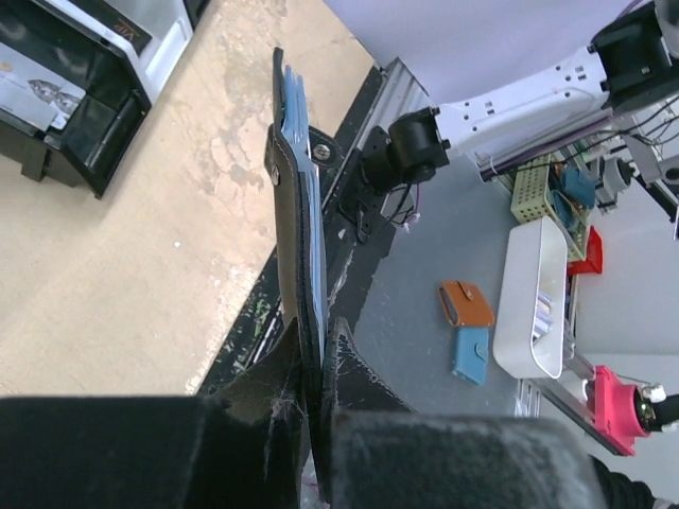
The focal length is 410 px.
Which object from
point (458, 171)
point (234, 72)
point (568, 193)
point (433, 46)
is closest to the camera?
point (234, 72)

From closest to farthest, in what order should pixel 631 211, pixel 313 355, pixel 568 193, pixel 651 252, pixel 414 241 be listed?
pixel 313 355
pixel 414 241
pixel 568 193
pixel 651 252
pixel 631 211

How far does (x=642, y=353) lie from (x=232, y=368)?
8.998 ft

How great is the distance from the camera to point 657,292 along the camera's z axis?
2.56 metres

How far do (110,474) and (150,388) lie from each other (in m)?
0.41

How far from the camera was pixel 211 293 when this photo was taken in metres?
0.45

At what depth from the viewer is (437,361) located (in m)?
0.65

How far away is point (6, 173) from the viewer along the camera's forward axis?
356 mm

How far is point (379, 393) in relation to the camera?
8.1 cm

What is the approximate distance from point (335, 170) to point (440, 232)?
0.24 metres

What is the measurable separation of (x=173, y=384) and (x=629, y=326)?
292.8cm

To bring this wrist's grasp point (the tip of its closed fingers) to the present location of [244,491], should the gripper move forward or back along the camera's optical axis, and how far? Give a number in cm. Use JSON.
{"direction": "back", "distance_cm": 9.7}

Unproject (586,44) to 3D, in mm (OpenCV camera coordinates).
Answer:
(393, -349, 665)

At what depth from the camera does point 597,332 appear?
270.6 centimetres

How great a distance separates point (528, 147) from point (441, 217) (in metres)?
0.25

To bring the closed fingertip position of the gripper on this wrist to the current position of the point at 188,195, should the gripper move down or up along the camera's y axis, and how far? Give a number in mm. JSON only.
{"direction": "up", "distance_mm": 95}

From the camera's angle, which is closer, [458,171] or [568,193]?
[458,171]

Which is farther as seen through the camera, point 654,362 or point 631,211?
point 631,211

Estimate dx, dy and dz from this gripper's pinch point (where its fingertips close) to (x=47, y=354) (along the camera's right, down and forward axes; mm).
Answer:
(-242, 56, 194)

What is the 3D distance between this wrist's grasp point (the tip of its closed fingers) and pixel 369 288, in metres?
0.45

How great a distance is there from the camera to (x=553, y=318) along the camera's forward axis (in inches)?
31.52

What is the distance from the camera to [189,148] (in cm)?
47.5

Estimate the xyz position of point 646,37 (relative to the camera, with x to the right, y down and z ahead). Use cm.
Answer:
(32.5, -23.7, 43.9)

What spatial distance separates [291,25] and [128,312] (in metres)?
0.50

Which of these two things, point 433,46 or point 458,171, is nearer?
point 433,46

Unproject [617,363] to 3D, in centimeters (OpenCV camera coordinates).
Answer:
(162.1, 62.3, 242.1)

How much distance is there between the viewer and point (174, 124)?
1.542 ft
